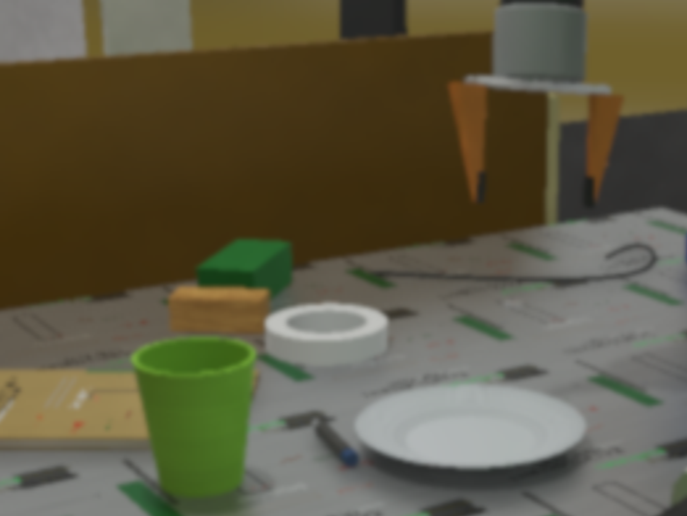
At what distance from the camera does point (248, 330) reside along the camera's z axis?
4.719 feet

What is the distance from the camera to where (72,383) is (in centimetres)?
128.7

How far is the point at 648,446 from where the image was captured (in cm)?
113.8

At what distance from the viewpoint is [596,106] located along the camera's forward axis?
4.044 feet

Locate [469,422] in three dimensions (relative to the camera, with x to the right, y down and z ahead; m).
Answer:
(0.100, 0.131, 1.187)

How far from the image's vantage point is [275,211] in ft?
6.446

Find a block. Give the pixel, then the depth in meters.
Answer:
(219, 311), 1.438 meters

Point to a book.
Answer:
(46,412)

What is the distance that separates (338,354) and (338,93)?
27.45 inches

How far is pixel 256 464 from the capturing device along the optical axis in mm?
1124

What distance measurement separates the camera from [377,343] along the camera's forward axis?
136.6 cm

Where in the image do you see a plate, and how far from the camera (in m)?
[469, 427], 1.175 m

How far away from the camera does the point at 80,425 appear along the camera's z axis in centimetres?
118.9

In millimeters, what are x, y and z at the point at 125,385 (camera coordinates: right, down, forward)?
(-182, 108, 1277)
